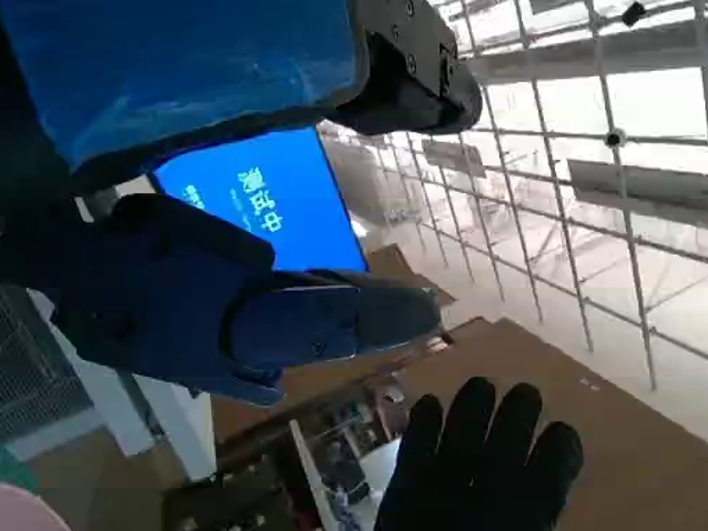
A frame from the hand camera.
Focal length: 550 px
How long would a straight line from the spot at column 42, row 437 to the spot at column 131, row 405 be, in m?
0.251
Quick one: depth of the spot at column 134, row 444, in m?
1.017
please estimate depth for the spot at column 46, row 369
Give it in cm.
113.6
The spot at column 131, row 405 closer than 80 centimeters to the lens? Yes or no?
no
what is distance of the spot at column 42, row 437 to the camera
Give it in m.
1.096
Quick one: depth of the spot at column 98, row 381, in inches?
38.2
